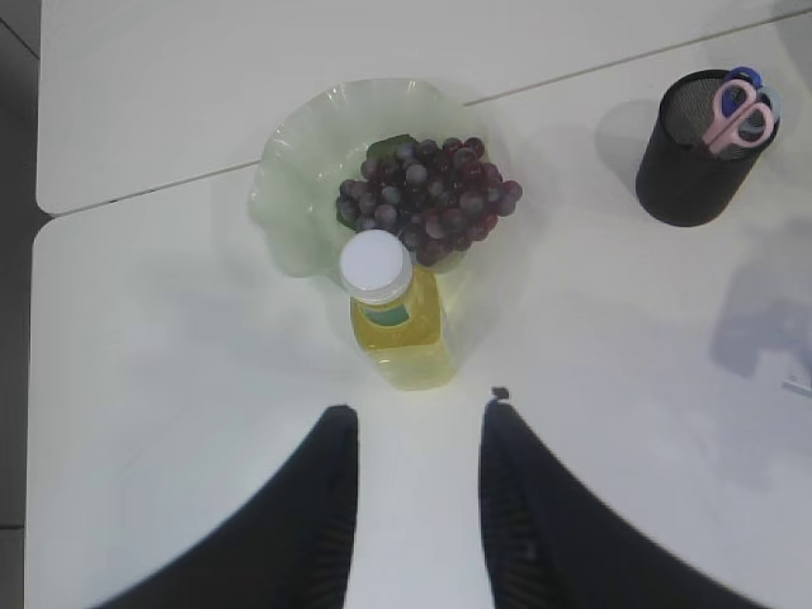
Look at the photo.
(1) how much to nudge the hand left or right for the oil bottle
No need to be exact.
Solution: Left 12 mm
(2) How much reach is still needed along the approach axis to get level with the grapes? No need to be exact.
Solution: Approximately 409 mm
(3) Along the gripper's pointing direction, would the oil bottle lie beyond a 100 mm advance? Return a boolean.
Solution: True
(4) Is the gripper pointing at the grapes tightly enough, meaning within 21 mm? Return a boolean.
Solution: False
